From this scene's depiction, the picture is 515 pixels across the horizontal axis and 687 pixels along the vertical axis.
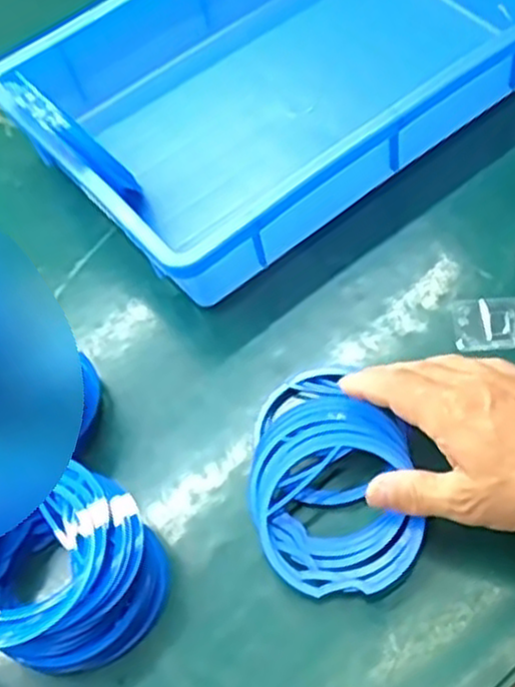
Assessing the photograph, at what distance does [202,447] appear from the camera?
0.480 m

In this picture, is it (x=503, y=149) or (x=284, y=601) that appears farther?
(x=503, y=149)

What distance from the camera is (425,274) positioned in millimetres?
524

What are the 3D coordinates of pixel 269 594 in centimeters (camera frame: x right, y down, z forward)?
(0.5, 14.2, 41.6)

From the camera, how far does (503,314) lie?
19.35 inches

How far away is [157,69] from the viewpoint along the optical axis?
67.9 cm

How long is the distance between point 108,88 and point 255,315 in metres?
0.241

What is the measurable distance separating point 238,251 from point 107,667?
27.4 centimetres

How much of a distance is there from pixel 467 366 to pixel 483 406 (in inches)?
2.03

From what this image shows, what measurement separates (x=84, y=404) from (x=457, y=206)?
29.1cm

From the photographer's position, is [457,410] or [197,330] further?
[197,330]

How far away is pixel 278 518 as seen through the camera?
17.09 inches

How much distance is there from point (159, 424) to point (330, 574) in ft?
0.507

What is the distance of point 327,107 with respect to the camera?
624 millimetres

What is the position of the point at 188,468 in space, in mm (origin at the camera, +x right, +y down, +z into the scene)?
(-42, 78, 473)

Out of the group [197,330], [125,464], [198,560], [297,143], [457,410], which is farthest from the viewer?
[297,143]

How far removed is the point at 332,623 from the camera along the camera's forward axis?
40.1 cm

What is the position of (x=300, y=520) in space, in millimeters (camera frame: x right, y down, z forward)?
(24, 104, 436)

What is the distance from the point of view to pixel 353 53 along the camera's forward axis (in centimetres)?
65.5

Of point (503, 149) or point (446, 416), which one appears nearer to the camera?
point (446, 416)

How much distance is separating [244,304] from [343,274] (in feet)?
0.233

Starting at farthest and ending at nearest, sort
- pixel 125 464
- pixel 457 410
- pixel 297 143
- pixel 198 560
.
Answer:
pixel 297 143
pixel 125 464
pixel 198 560
pixel 457 410

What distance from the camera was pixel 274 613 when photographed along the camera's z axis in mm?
409
